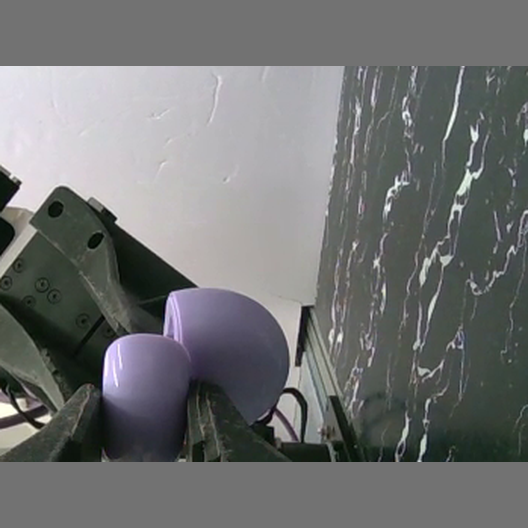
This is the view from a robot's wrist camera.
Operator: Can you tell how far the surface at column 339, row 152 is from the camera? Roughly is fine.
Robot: 70 cm.
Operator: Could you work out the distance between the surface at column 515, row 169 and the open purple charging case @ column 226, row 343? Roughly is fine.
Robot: 21 cm.
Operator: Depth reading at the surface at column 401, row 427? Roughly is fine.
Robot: 42 cm.
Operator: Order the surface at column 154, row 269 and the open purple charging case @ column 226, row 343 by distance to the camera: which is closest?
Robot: The open purple charging case @ column 226, row 343.
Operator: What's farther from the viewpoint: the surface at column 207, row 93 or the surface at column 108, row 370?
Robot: The surface at column 207, row 93.
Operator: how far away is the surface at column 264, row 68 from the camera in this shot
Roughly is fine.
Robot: 72 cm.
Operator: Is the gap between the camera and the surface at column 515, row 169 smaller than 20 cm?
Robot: No.
